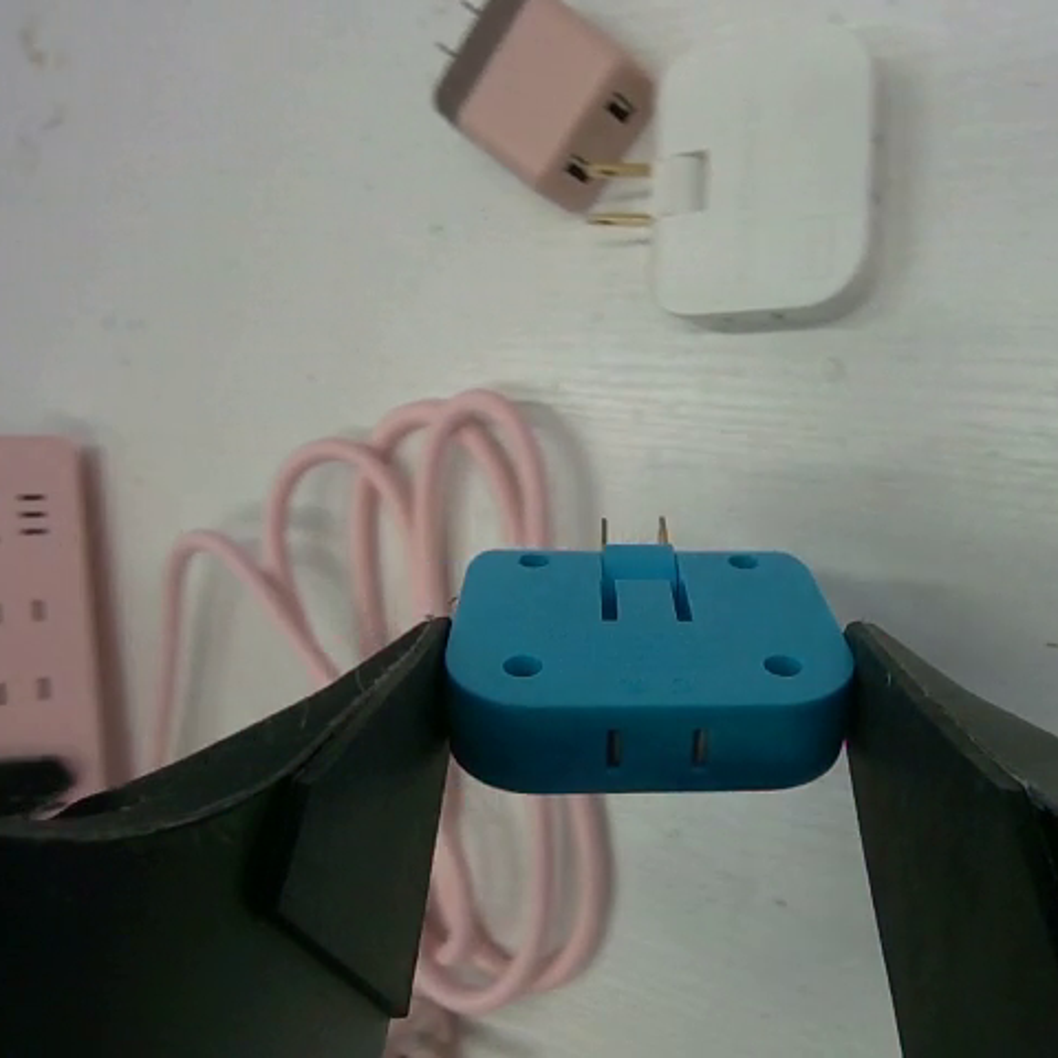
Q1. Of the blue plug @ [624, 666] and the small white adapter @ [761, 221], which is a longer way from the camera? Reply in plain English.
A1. For the blue plug @ [624, 666] versus the small white adapter @ [761, 221], the deeper object is the small white adapter.

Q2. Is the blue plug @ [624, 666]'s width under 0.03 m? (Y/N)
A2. N

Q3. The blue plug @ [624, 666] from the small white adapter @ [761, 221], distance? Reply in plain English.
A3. The distance of the blue plug @ [624, 666] from the small white adapter @ [761, 221] is about 12.0 cm.

